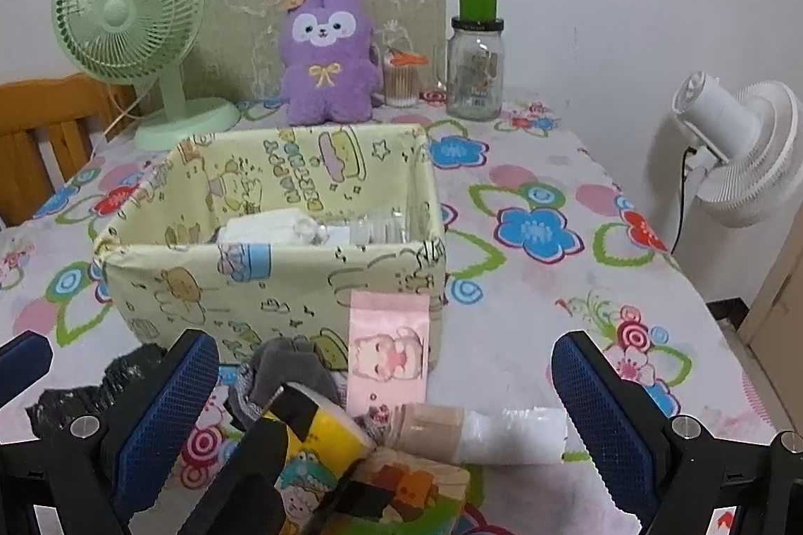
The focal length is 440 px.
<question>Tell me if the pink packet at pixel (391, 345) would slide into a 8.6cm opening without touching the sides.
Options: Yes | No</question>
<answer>Yes</answer>
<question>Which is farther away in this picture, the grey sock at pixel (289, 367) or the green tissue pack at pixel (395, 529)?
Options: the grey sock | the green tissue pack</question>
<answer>the grey sock</answer>
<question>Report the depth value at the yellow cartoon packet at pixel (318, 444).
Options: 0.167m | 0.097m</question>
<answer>0.167m</answer>
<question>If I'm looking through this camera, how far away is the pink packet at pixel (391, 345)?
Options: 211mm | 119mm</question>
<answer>211mm</answer>
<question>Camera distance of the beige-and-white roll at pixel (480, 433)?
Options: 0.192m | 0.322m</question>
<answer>0.192m</answer>
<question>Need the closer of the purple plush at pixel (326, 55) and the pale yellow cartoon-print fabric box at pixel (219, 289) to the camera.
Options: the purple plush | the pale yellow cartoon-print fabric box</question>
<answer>the pale yellow cartoon-print fabric box</answer>
